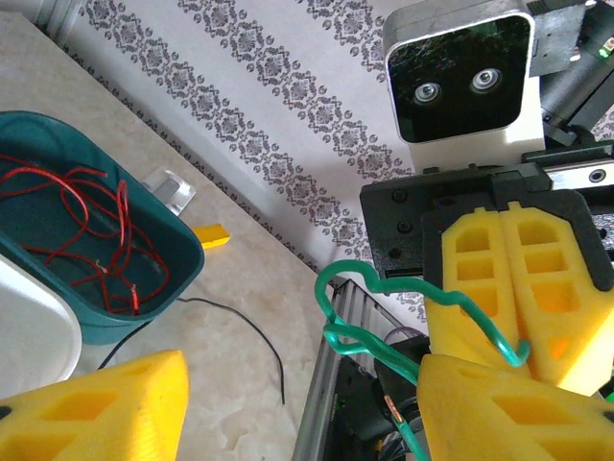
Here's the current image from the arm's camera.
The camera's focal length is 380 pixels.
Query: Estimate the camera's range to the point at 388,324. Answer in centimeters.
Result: 74.5 centimeters
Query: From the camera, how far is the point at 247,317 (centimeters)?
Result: 49.5 centimeters
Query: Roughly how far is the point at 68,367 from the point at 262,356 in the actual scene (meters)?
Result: 0.248 meters
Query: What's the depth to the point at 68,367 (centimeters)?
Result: 25.1 centimeters
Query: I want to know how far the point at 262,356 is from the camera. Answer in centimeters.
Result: 46.5 centimeters
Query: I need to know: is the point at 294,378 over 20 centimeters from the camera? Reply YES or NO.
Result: YES
